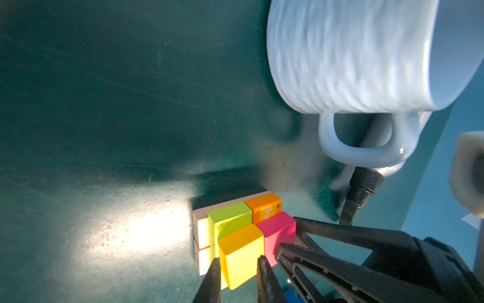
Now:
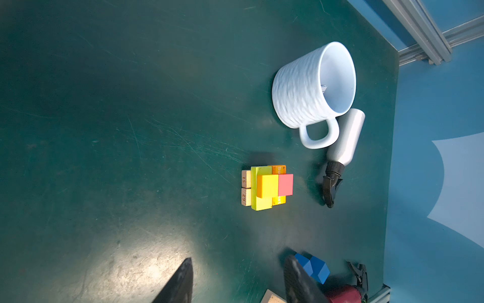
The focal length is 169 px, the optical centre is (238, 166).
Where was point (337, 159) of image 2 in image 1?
[375, 167]
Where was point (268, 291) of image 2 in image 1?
out of view
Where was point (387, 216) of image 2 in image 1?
[405, 209]
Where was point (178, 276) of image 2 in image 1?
on the gripper
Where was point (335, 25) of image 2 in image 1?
out of view
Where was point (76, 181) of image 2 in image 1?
out of view
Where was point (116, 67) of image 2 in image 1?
out of view
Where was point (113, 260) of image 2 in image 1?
out of view
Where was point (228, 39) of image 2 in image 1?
out of view
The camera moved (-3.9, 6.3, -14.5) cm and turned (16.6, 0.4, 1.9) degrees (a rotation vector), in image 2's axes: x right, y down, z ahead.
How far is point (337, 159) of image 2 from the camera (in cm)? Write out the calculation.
Same point in image 1: (375, 167)
Lens distortion: small
Corrected for the turn = (375, 167) rotated by (-16.6, -0.4, -1.9) degrees = (379, 212)
Shift in y = 212 - 159 = 53 px
Pixels from centre = 212 - 166 = 46 px
Depth = (focal length * move down - pixels from centre * move ahead) / shift = (169 * 6.3 - 46 * (-14.5)) / 53 = (1064.7 - (-667)) / 53 = 1731.7 / 53 = 32.7 cm
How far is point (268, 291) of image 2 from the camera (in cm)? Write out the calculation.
Same point in image 1: out of view, so can't triangulate
Depth ≈ 30.3 cm
